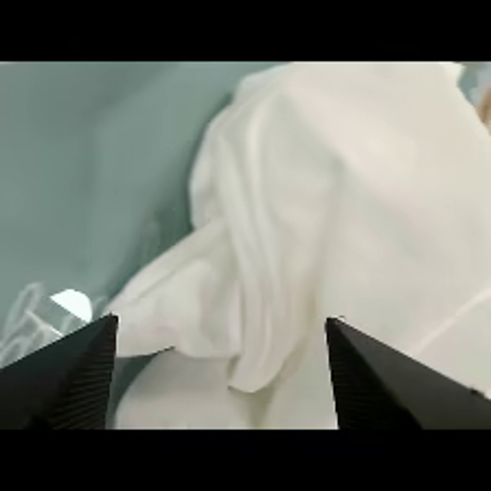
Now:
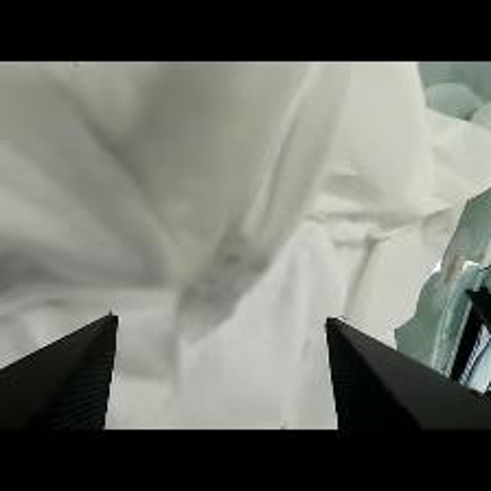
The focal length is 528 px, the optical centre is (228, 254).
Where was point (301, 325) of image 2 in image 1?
[218, 240]
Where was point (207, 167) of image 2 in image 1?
out of view
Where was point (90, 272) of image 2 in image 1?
out of view
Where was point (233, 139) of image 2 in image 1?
out of view
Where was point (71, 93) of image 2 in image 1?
out of view
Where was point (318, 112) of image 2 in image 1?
out of view
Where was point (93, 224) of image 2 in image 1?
out of view
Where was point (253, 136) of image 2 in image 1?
out of view
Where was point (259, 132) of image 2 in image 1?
out of view
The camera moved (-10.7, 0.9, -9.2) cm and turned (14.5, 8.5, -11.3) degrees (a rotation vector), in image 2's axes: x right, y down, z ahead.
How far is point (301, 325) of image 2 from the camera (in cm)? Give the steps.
Same point in image 1: (218, 240)
Lens distortion: small
Corrected for the turn = (218, 240) rotated by (-14.5, -8.5, 11.3) degrees = (127, 366)
Parallax in x = 127 - 301 = -174 px
Pixels from centre = 127 - 228 = -101 px
Depth = (focal length * move right - pixels from centre * move ahead) / parallax = (528 * (-10.7) - (-101) * (-9.2)) / (-174) = (-5649.6 - 929.2) / (-174) = -6578.8 / (-174) = 37.8 cm
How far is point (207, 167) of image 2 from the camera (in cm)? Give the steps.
Same point in image 1: out of view, so can't triangulate
Estimated depth ≈ 24.8 cm
